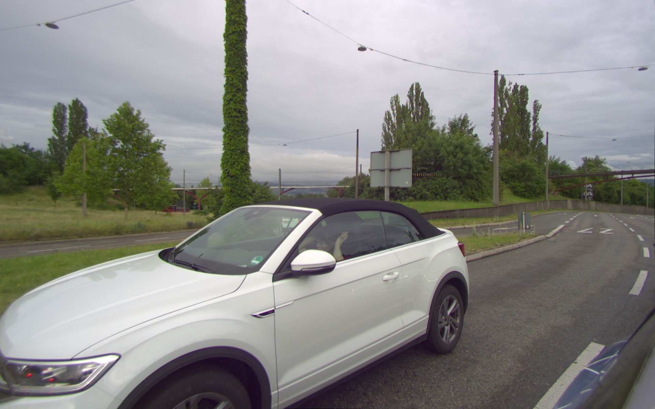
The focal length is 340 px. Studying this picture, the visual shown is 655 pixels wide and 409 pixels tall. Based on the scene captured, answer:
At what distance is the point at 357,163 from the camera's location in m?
42.8

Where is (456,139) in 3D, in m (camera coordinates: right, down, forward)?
(13.00, -5.73, 32.97)

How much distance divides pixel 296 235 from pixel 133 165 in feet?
99.2

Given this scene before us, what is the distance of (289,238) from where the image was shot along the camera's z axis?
3990 mm

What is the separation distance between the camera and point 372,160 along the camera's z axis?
14874 millimetres

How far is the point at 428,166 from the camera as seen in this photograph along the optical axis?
35676 mm

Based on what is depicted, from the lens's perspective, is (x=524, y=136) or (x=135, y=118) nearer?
(x=135, y=118)

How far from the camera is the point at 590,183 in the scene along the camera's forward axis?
252ft

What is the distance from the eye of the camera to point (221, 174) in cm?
1451

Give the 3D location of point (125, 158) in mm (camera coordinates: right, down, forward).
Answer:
(-16403, -3373, 28058)

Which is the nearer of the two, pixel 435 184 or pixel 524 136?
pixel 435 184

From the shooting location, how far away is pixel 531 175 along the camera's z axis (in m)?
46.3

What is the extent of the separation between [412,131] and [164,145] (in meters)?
25.7

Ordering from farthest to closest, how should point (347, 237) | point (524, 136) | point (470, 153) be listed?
1. point (524, 136)
2. point (470, 153)
3. point (347, 237)

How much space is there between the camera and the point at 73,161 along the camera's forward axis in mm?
51563

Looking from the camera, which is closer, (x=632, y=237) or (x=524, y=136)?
(x=632, y=237)

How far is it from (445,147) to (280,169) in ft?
69.6

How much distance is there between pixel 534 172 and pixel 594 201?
4583cm

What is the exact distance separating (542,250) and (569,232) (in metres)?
8.08

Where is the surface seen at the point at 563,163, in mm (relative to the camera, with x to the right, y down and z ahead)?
(53278, -7940, 75161)

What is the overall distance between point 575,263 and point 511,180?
140ft

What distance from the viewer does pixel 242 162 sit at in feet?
46.8

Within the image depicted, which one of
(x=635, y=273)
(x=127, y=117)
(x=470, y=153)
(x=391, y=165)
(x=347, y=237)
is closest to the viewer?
(x=347, y=237)
